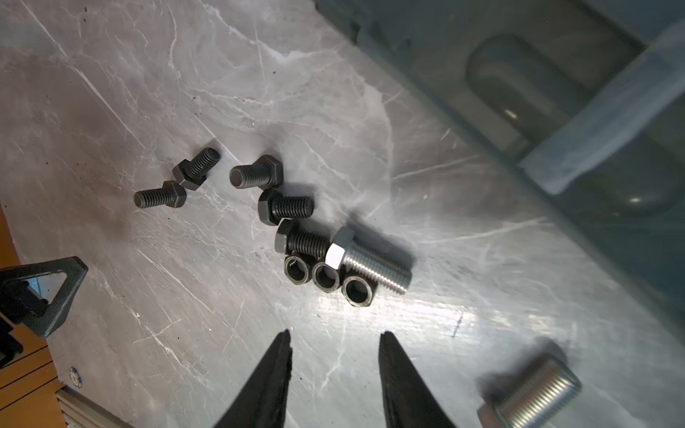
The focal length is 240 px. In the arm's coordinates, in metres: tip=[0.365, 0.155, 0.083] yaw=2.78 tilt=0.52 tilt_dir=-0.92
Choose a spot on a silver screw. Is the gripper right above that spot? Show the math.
Silver screw: at (346, 253)
Going straight down, the gripper lands at: (372, 281)
Offset right in the picture: about -0.015 m
Offset up in the picture: about 0.016 m
Picture right, in the arm's axes = (cos(yaw), sin(yaw)) = (cos(2.78), sin(2.78)) = (-0.935, 0.354)
Picture up, in the arm's axes = (-sin(yaw), cos(yaw)) = (-0.354, -0.935)
Move = offset right * picture right + offset up * picture up = -0.015 * (-0.935, 0.354) + 0.016 * (-0.354, -0.935) = (0.008, -0.020) m
Target = tip + move = (0.365, 0.155) + (0.008, -0.020) = (0.373, 0.135) m
Distance to move = sqrt(0.008^2 + (-0.020)^2) = 0.022 m
Lined up (within 0.02 m)? 0.022 >= 0.02, so no
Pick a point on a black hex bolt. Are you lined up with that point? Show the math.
Black hex bolt: at (170, 195)
Going straight down, the gripper lands at: (372, 281)
Offset right in the picture: about -0.186 m
Offset up in the picture: about 0.036 m
Picture right, in the arm's axes = (cos(yaw), sin(yaw)) = (cos(2.78), sin(2.78)) = (-0.935, 0.354)
Picture up, in the arm's axes = (-sin(yaw), cos(yaw)) = (-0.354, -0.935)
Move = offset right * picture right + offset up * picture up = -0.186 * (-0.935, 0.354) + 0.036 * (-0.354, -0.935) = (0.161, -0.100) m
Target = tip + move = (0.365, 0.155) + (0.161, -0.100) = (0.526, 0.055) m
Distance to move = sqrt(0.161^2 + (-0.100)^2) = 0.190 m
Lined up (within 0.02 m)? 0.190 >= 0.02, so no
